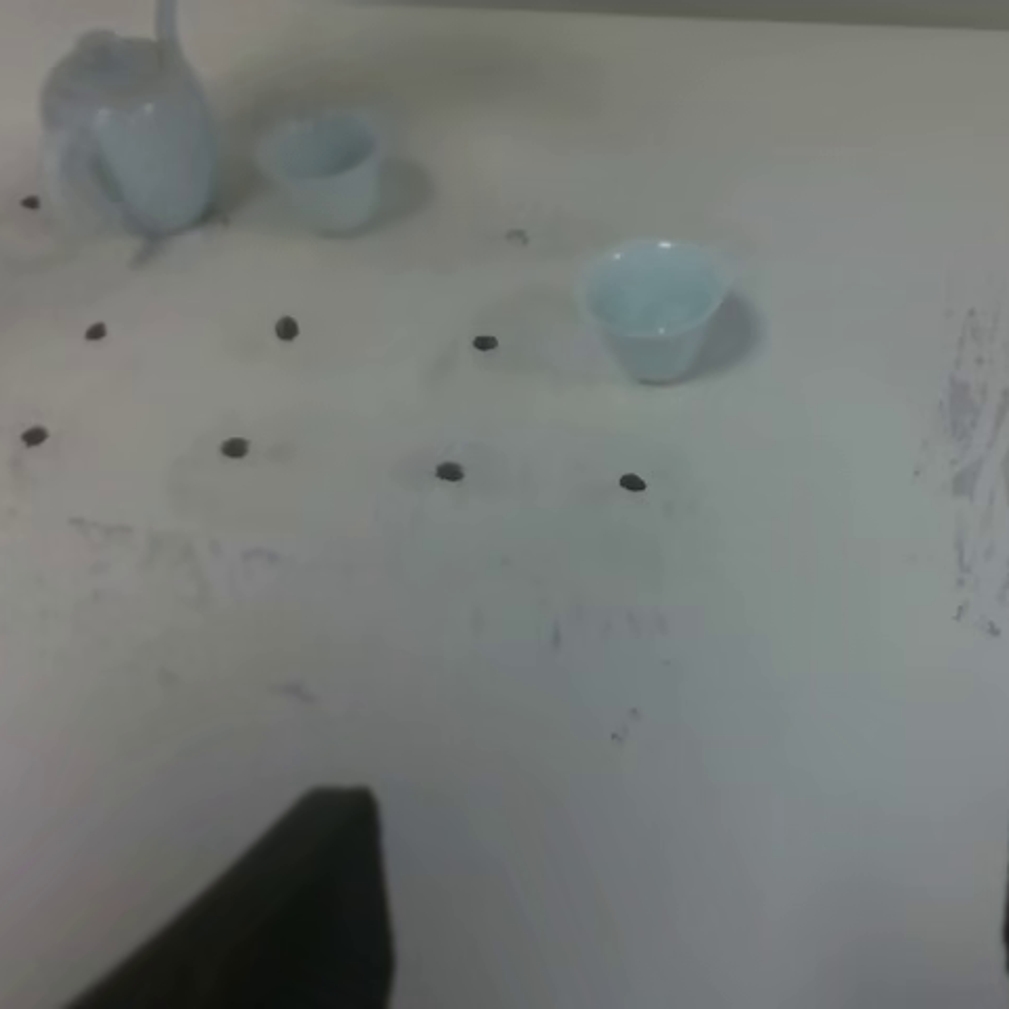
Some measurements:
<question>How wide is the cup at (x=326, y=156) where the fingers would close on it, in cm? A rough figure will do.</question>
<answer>Somewhere near 5 centimetres.</answer>
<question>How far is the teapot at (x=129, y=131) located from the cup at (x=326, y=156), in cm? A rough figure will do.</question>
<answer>My estimate is 9 centimetres.</answer>
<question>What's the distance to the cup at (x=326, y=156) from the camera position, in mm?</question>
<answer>Around 606 millimetres.</answer>
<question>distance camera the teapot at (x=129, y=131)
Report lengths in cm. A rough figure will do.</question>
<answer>About 57 centimetres from the camera.</answer>
